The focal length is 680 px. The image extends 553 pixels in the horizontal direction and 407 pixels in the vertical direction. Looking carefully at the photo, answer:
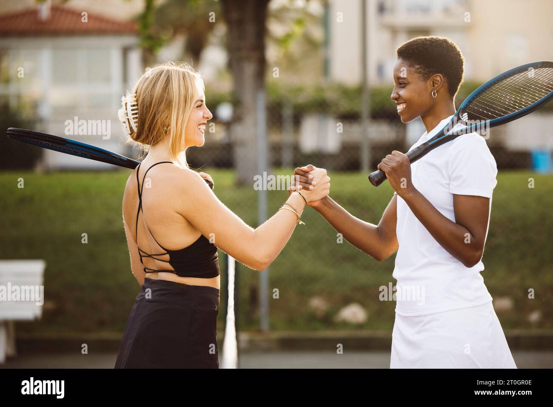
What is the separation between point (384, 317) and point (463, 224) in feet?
18.3

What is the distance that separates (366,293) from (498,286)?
165 centimetres

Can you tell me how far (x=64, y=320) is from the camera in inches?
308

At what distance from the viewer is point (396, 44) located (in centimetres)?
2706

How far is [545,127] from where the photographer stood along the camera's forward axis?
20.0 metres

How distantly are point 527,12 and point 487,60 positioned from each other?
2.18m

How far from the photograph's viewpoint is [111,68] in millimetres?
18750

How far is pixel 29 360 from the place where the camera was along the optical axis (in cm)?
689

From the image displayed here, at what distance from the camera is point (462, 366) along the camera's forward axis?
2479 mm

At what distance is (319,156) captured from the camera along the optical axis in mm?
15844

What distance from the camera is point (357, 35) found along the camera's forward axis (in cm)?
2569

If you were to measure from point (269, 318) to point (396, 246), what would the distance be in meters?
5.08

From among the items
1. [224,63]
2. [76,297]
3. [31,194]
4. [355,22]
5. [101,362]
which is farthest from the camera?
[224,63]

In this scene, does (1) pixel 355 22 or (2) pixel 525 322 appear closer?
(2) pixel 525 322

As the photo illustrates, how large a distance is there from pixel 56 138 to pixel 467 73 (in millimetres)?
24593

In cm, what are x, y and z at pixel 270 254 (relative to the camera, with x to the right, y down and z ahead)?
(-2, 19, 255)

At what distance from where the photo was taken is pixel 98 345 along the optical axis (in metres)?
7.29

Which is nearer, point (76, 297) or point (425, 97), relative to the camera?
point (425, 97)

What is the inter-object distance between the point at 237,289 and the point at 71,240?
454cm

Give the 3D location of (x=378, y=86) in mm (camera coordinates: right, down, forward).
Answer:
(3116, -3550, 20797)

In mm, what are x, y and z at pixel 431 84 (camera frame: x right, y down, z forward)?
(607, -468, 2682)

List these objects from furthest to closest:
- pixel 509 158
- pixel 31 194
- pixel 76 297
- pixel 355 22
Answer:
pixel 355 22
pixel 509 158
pixel 31 194
pixel 76 297

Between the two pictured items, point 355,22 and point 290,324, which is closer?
point 290,324
